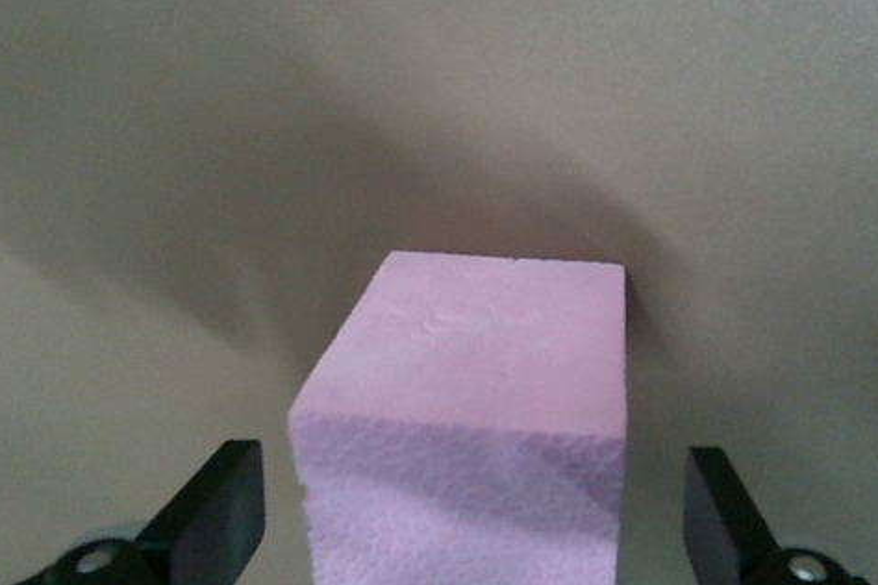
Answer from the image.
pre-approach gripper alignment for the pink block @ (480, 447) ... 0.4 cm right / 2.7 cm up
